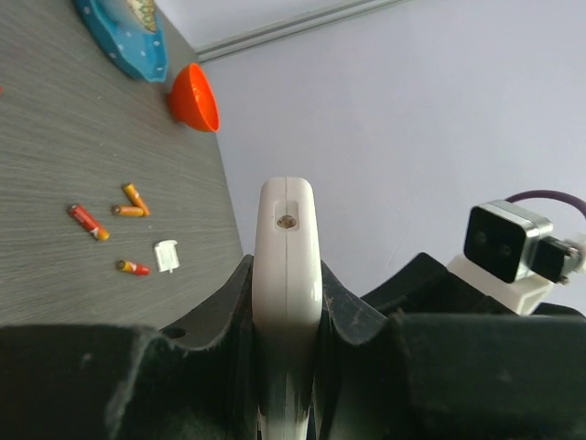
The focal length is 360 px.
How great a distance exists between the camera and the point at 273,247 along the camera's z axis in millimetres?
86

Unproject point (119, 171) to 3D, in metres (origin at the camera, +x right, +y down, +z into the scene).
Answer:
(-0.191, -0.055, 0.392)

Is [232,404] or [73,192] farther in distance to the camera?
[73,192]

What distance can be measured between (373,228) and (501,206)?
0.57 m

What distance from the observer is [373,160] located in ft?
2.66

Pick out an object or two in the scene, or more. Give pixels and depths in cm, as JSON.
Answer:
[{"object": "remote control", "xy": [286, 221], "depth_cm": 9.4}]

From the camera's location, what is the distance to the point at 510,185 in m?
0.77

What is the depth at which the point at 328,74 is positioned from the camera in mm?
838

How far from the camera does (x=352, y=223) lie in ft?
2.64

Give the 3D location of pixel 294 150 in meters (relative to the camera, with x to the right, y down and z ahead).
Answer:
(0.001, -0.164, 0.831)

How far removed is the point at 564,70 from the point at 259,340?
0.98 meters

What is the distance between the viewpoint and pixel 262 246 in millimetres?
87

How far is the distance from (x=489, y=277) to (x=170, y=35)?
27.70 inches

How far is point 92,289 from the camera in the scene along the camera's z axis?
12.09 inches

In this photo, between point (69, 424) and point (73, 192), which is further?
point (73, 192)

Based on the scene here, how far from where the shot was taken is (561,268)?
20.5 cm

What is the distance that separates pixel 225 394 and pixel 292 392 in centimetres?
2.6
